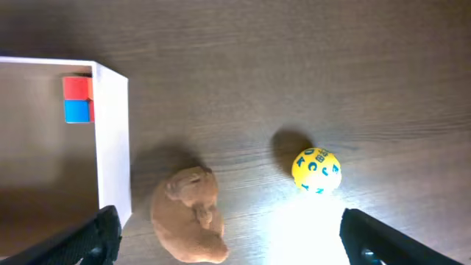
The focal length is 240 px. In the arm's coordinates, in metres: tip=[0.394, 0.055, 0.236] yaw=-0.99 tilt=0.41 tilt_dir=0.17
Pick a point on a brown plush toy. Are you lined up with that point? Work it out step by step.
Brown plush toy: at (187, 218)
Spot straight below the gripper: (205, 146)
Error right in the image: about -0.023 m
Error up in the image: about -0.072 m
Image right, in the arm's axes = (cos(yaw), sin(yaw)) = (cos(-0.99), sin(-0.99)) = (0.549, -0.836)
Image up, in the arm's axes = (-sin(yaw), cos(yaw)) = (0.836, 0.549)
Move = error right * image right + error up * image up = -0.023 * (0.549, -0.836) + (-0.072) * (0.836, 0.549) = (-0.073, -0.020) m
Target = tip + move = (0.394, 0.055) + (-0.073, -0.020) = (0.321, 0.035) m
Distance to move = sqrt((-0.073)^2 + (-0.020)^2) = 0.076 m
Lined up (within 0.02 m)? 0.076 >= 0.02, so no
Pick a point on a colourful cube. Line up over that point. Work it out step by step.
Colourful cube: at (77, 107)
Spot straight below the gripper: (205, 146)
Error right in the image: about -0.141 m
Error up in the image: about 0.052 m
Image right, in the arm's axes = (cos(yaw), sin(yaw)) = (cos(-0.99), sin(-0.99)) = (0.549, -0.836)
Image up, in the arm's axes = (-sin(yaw), cos(yaw)) = (0.836, 0.549)
Move = error right * image right + error up * image up = -0.141 * (0.549, -0.836) + 0.052 * (0.836, 0.549) = (-0.034, 0.146) m
Target = tip + move = (0.394, 0.055) + (-0.034, 0.146) = (0.360, 0.201) m
Distance to move = sqrt((-0.034)^2 + 0.146^2) = 0.150 m
Lined up already (within 0.02 m)? 0.150 >= 0.02, so no
